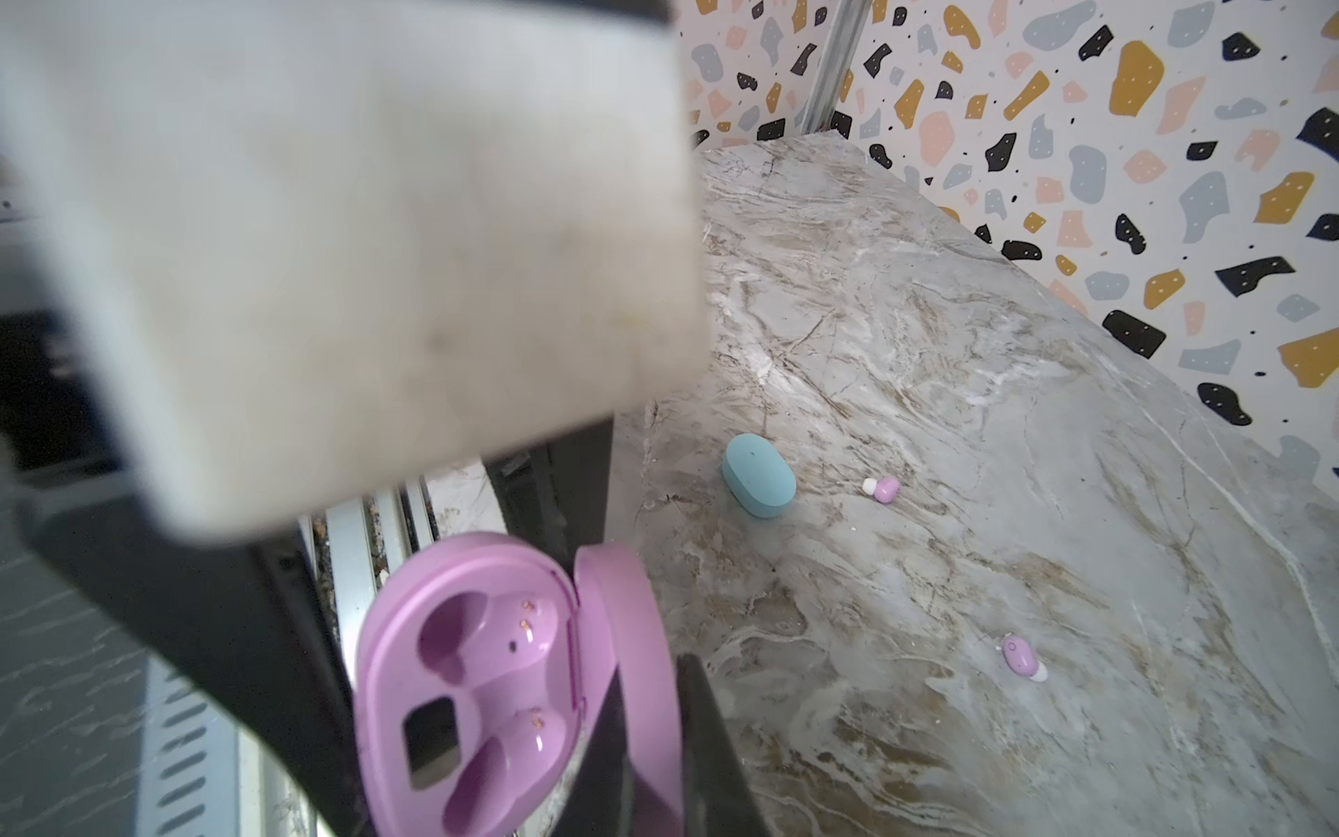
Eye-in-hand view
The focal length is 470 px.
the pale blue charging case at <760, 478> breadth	58 millimetres
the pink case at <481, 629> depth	93 millimetres
